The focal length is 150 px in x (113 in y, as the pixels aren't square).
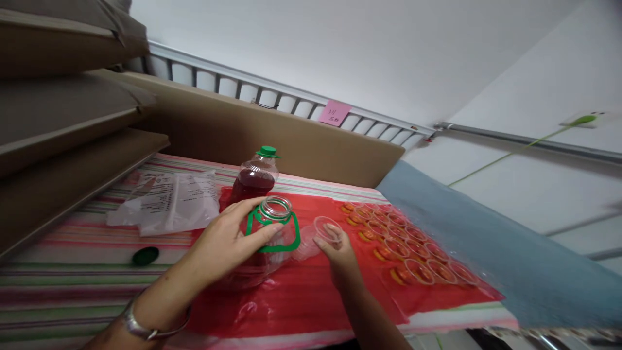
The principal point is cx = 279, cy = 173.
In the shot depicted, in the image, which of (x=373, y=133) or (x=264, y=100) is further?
(x=373, y=133)

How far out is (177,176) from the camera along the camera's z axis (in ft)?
1.59

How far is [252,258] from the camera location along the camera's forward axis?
0.21m

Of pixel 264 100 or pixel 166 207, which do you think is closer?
pixel 166 207

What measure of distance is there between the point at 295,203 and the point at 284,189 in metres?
0.12

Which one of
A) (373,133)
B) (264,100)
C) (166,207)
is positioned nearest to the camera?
(166,207)

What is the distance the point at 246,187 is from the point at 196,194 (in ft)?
0.49

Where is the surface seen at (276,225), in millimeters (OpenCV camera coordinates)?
(-4, 81, 179)

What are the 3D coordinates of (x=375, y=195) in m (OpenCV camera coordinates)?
(0.572, 0.172, 0.905)

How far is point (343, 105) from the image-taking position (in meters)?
0.81

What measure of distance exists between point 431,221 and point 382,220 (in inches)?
12.54

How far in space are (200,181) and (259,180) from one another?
200mm

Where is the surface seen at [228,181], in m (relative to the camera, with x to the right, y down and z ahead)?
(-0.207, 0.040, 0.619)

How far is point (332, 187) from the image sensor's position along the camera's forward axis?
83.1 cm

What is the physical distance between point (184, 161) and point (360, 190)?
952 mm

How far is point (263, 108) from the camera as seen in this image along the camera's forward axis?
698 mm

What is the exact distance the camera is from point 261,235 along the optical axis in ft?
0.55

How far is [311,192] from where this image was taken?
71.8 centimetres

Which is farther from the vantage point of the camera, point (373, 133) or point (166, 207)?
point (373, 133)

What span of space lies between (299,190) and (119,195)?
23.88 inches

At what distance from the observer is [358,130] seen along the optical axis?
3.062 ft

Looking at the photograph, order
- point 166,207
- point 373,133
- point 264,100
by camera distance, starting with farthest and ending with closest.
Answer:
point 373,133, point 264,100, point 166,207

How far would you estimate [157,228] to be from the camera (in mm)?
356
